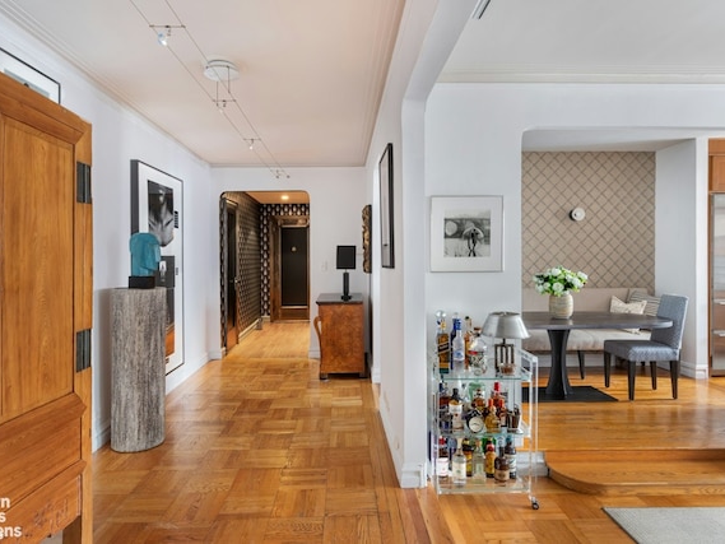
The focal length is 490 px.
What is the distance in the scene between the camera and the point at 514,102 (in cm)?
317

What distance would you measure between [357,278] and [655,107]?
409 centimetres

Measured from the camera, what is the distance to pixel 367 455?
3297mm

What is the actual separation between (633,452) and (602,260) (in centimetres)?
309

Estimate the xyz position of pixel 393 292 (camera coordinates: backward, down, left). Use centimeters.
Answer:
(-336, 14, -21)

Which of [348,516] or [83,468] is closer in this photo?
[83,468]

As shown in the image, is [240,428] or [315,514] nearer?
[315,514]

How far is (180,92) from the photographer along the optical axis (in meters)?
3.73

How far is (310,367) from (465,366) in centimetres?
347

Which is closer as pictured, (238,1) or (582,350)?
(238,1)

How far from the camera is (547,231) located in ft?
18.5

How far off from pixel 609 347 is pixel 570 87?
2474mm

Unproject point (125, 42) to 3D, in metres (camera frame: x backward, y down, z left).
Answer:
(-2.88, -1.34, 1.38)

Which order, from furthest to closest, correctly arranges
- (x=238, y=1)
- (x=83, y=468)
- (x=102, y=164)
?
(x=102, y=164) → (x=238, y=1) → (x=83, y=468)

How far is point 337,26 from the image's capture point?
265 centimetres

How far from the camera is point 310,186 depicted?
6531 millimetres

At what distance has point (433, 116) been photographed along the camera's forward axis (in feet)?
10.3

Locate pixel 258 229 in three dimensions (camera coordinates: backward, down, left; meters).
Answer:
(-10.08, -0.86, 2.14)

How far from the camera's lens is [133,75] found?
11.1 feet

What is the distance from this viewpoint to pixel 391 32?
2.73 m

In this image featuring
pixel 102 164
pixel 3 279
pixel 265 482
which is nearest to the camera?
pixel 3 279

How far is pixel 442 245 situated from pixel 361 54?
129 centimetres

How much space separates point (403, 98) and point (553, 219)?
11.5 feet
